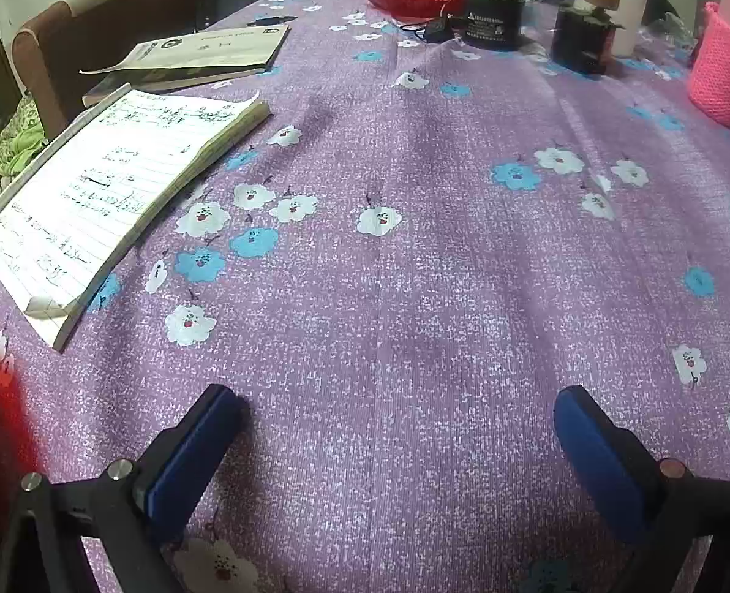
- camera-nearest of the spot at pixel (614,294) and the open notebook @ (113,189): the spot at pixel (614,294)
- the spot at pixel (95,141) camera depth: 19 centimeters
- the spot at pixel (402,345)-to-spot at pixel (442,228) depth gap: 3 centimeters
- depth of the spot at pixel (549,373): 11 centimeters
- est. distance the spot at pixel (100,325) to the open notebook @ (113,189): 8 centimeters
